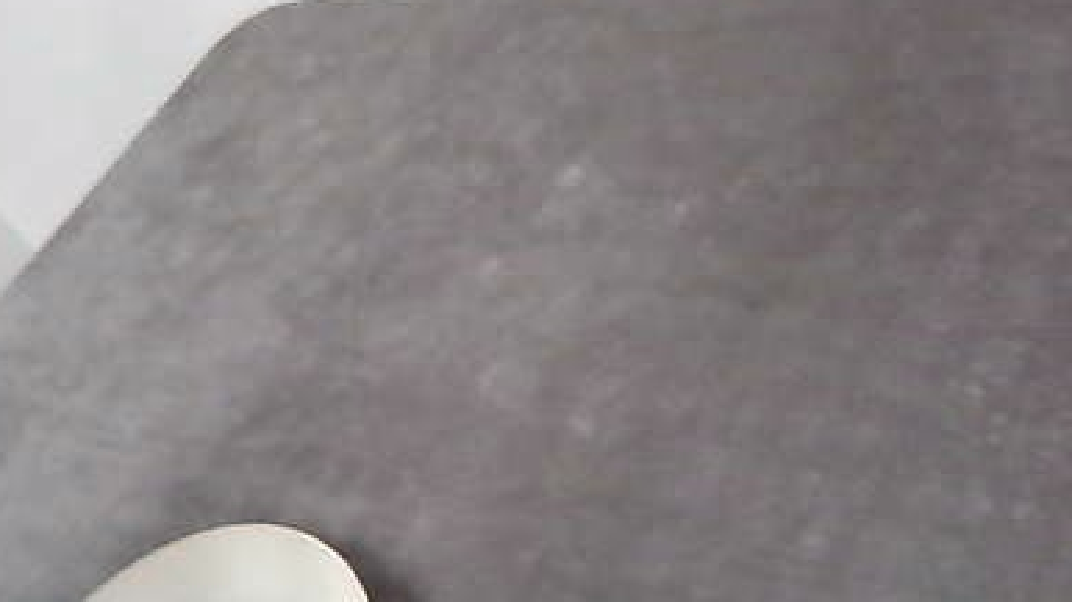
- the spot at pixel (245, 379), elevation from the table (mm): 0
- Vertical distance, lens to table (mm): 384
